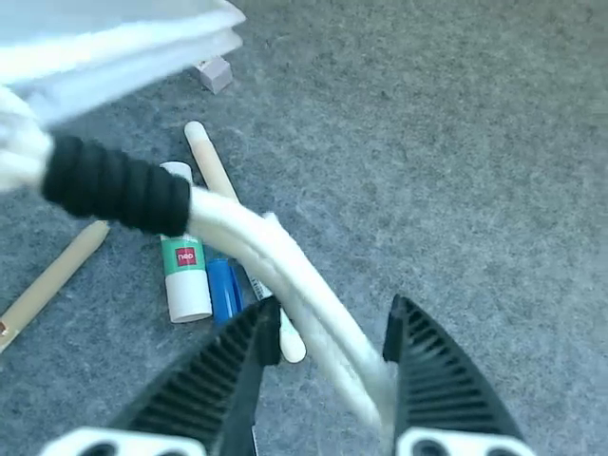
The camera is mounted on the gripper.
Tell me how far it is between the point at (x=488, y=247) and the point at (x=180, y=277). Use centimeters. 16.8 centimeters
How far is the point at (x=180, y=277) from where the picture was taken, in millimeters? 203 millimeters
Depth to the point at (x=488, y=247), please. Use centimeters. 24.4 centimeters
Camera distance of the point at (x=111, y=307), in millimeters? 211 millimeters
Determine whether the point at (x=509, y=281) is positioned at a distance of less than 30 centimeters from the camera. Yes
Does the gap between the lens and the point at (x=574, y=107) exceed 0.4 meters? No
